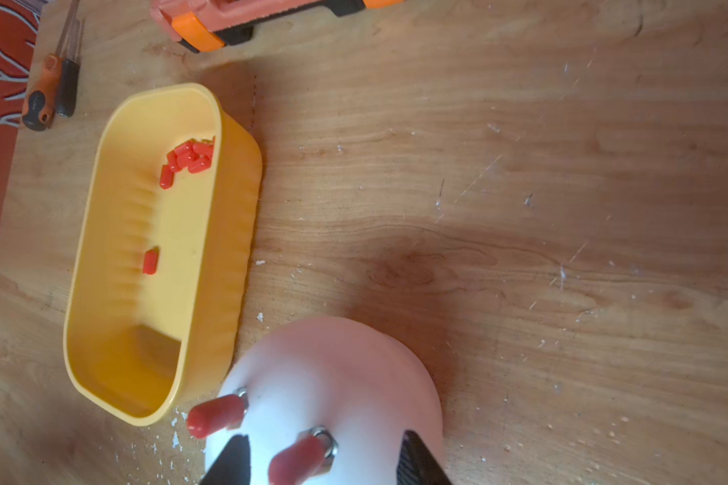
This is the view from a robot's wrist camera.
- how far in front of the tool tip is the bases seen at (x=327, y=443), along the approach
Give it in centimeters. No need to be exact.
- 2 centimeters
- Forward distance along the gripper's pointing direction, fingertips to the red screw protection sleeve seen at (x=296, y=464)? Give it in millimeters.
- 8 millimeters
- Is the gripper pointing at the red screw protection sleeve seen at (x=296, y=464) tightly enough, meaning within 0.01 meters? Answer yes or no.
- no
